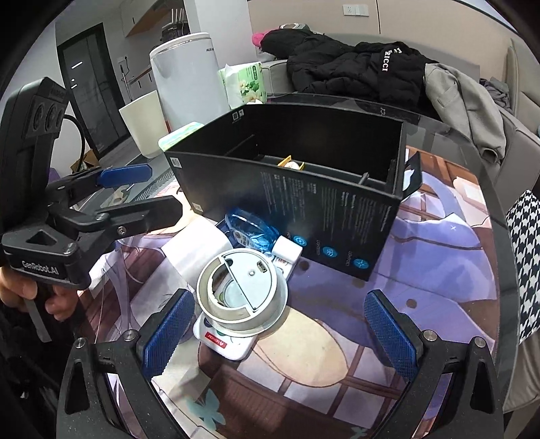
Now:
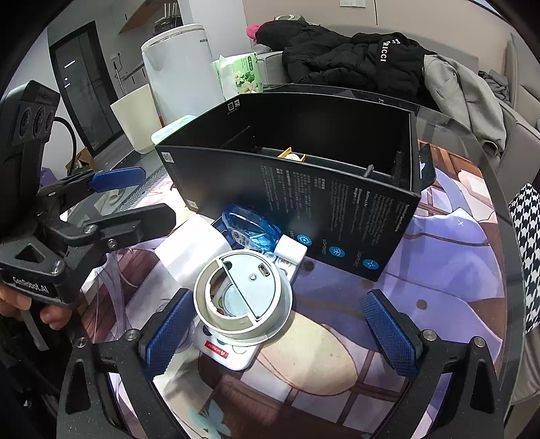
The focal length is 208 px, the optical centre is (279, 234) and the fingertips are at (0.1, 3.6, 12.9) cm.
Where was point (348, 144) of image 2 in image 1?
[345, 153]
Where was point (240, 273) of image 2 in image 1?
[240, 269]
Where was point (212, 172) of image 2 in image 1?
[216, 178]
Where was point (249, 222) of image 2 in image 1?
[249, 223]
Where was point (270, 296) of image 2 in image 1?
[266, 290]
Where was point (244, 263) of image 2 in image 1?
[244, 260]
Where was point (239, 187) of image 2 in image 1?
[241, 192]
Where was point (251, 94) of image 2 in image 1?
[255, 104]
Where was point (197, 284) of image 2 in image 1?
[201, 278]
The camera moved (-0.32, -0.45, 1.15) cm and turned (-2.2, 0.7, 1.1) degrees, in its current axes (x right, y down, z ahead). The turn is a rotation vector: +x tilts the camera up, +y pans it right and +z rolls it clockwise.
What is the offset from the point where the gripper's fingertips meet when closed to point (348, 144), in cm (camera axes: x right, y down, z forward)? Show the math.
Same point in image 1: (345, 153)
Lens distortion: too large to triangulate
Depth ≈ 17.8 cm
Right of the camera ≈ 6.6 cm
Down from the camera ≈ -8.6 cm
From the fingertips = (right, down, depth) − fingertips = (6.6, -8.6, 17.8) − (0.1, 3.6, 12.9) = (6.5, -12.2, 4.9) cm
Is that point where the fingertips would close? no
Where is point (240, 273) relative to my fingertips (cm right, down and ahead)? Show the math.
Same point in image 1: (240, 269)
Lens distortion: small
Without the rotation = (240, 269) rotated by (2.2, -0.7, -1.1) degrees = (238, 262)
Shift in y = 262 − 273 = -11 px
Pixels from centre = 262 − 234 = 28 px
Depth = (focal length × move down − pixels from centre × move ahead) ÷ shift = (208 × (-0.45) − 28 × 1.15) ÷ (-11) = (-93.6 − 32.2) ÷ (-11) = -125.8 ÷ (-11) = 11.4 cm
Right of the camera = (x − centre x) × depth ÷ focal length = (240 − 279) × 11.4 ÷ 208 = -2.1 cm
Down from the camera = (y − centre y) × depth ÷ focal length = (273 − 234) × 11.4 ÷ 208 = 2.1 cm
From the fingertips = (right, down, depth) − fingertips = (-2.1, 2.1, 11.4) − (0.1, 3.6, 12.9) = (-2.2, -1.5, -1.5) cm
Is that point where the fingertips would close? maybe
